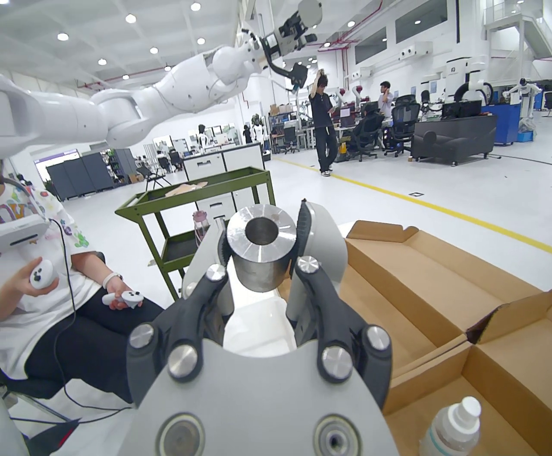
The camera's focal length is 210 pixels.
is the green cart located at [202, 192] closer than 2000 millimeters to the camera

Yep.

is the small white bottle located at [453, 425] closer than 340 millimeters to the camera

Yep.

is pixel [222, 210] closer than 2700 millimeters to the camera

Yep.

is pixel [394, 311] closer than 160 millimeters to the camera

Nope.

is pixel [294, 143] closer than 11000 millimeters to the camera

Yep.

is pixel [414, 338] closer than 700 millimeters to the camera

Yep.

